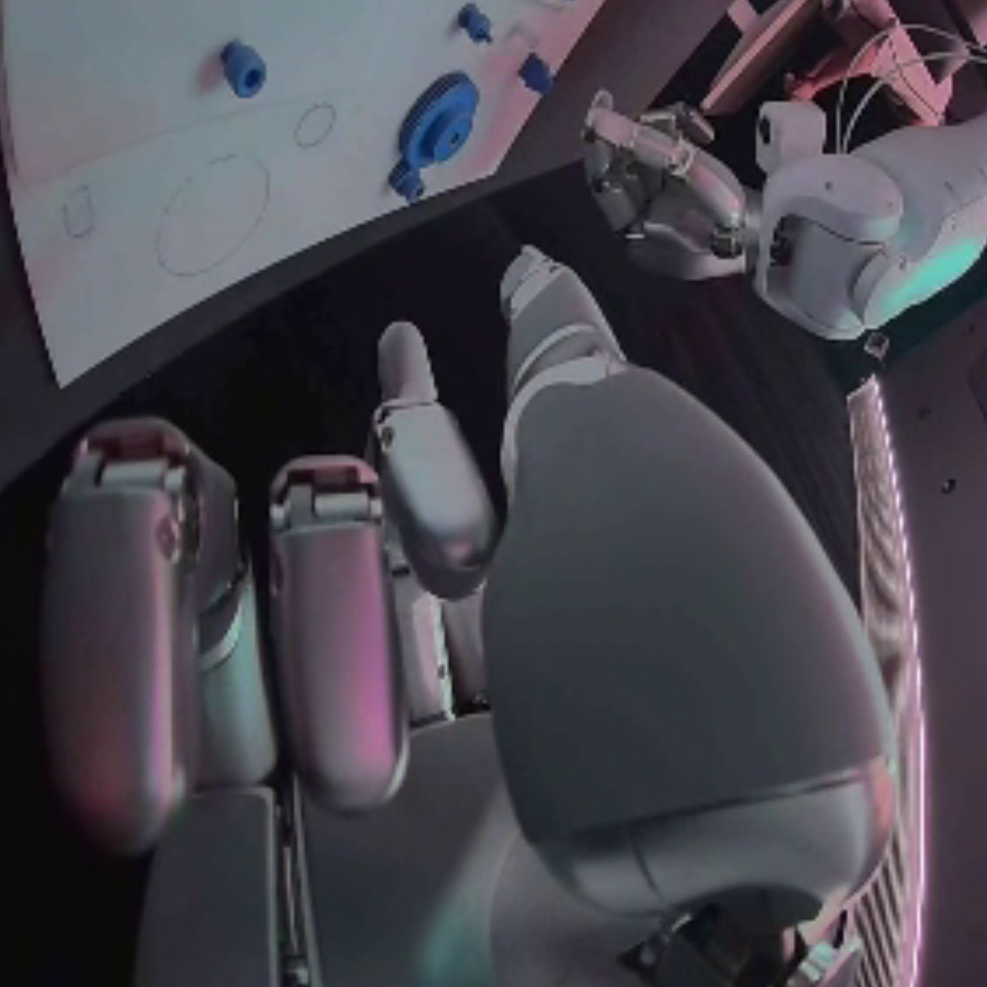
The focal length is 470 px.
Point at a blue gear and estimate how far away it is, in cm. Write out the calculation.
Position in the image: (442, 117)
Edges: (390, 181), (472, 85)
Size in pixels = sqrt((472 - 390)^2 + (181 - 85)^2) = 126 px
Physical size: about 7.4 cm
Depth = focal length * physical size / size in pixels = 470 * 7.4 / 126 = 27.6 cm
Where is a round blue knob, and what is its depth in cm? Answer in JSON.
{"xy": [246, 68], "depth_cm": 11.8}
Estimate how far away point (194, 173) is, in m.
0.155
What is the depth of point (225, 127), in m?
0.153
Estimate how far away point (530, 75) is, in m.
0.312
